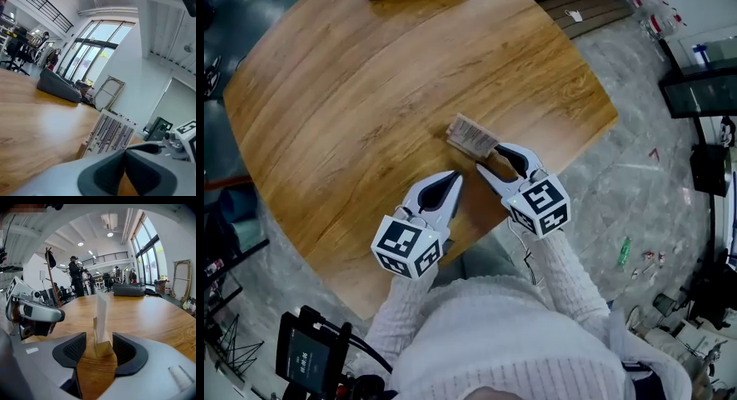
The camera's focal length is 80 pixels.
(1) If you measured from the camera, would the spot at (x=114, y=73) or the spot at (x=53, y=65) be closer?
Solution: The spot at (x=114, y=73).
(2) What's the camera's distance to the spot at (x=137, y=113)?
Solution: Approximately 2.19 m.
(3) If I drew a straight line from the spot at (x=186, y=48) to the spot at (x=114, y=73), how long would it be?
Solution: Approximately 2.14 m.
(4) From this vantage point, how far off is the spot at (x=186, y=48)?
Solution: Approximately 0.87 m.
